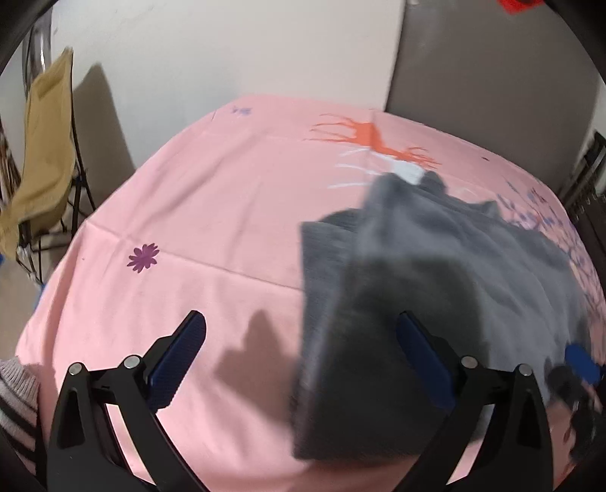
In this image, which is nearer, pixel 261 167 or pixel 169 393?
pixel 169 393

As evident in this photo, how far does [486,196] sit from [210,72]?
0.738 m

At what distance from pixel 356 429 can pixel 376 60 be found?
2.117 ft

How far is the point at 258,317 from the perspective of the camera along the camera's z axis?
158 millimetres

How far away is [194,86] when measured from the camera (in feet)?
1.742

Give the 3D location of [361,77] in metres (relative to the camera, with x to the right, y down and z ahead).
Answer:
(0.150, -0.422, 0.444)

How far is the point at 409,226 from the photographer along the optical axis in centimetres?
17.2

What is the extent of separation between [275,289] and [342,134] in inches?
12.42

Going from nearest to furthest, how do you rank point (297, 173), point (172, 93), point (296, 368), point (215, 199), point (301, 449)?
point (301, 449) → point (296, 368) → point (215, 199) → point (297, 173) → point (172, 93)

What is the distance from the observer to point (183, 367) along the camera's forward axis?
80 mm

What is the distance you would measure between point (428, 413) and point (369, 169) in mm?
286

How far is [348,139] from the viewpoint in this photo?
35.6 cm

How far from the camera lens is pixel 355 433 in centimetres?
9.3

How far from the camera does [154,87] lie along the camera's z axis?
20.94 inches

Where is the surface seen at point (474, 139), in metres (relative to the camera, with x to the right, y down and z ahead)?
(0.505, -0.321, 0.482)

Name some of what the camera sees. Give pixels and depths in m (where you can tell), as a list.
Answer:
- pink bedsheet [197,212]: 0.223 m
- grey fleece garment [447,273]

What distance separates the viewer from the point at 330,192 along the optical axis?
9.99 inches

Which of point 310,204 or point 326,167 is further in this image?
point 326,167
